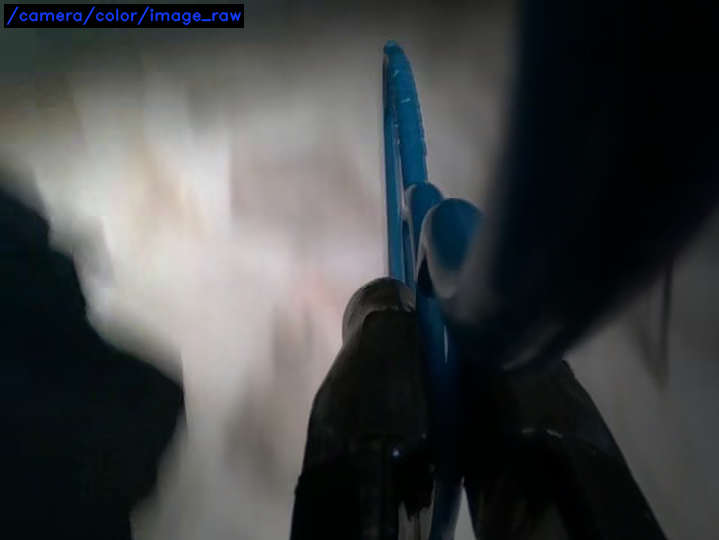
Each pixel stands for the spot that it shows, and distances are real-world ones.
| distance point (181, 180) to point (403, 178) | 82.2 cm. |
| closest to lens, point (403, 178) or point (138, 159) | Point (403, 178). |
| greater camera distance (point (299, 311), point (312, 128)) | Point (312, 128). |
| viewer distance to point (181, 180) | 85.1 cm. |
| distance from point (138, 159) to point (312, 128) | 33.9 cm. |
